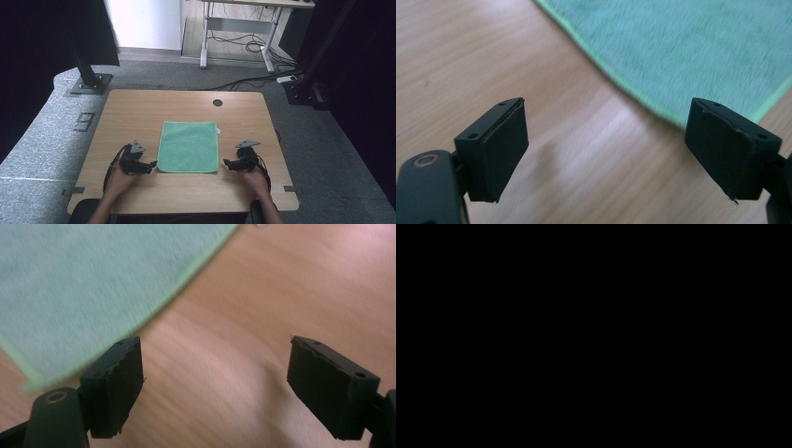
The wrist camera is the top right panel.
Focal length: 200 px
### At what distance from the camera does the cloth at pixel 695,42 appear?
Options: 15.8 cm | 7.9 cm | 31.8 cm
15.8 cm

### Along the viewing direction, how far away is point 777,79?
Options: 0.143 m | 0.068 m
0.143 m

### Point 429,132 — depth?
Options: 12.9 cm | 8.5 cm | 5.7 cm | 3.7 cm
12.9 cm

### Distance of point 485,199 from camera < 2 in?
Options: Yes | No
No

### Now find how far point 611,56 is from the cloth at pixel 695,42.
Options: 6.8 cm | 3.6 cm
6.8 cm

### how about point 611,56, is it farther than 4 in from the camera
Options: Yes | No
Yes

